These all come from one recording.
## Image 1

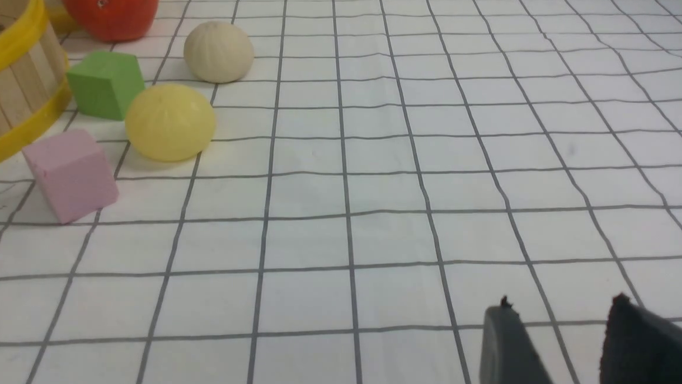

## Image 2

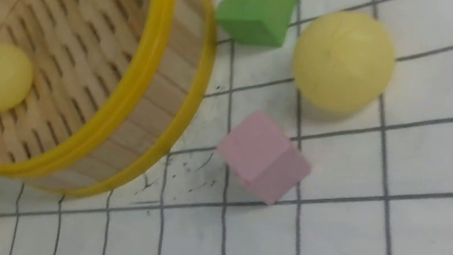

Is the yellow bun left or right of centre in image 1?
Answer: left
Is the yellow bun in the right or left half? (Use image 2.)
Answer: right
